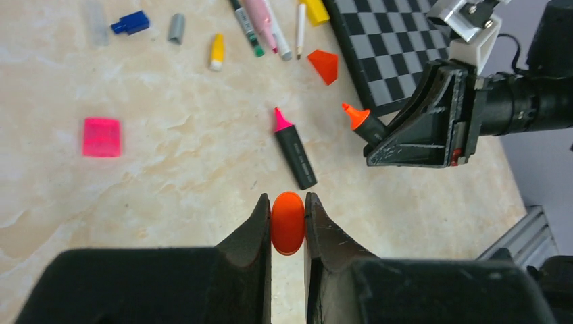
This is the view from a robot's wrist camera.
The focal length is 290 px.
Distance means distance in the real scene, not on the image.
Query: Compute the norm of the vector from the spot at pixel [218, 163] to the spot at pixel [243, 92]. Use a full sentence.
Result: Measured point to point, the spot at pixel [218, 163] and the spot at pixel [243, 92] are 9 cm apart.
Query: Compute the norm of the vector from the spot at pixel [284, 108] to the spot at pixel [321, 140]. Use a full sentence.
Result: Measured point to point, the spot at pixel [284, 108] and the spot at pixel [321, 140] are 6 cm apart.
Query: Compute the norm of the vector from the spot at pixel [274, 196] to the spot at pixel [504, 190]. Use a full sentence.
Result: Measured point to point, the spot at pixel [274, 196] and the spot at pixel [504, 190] are 53 cm apart.
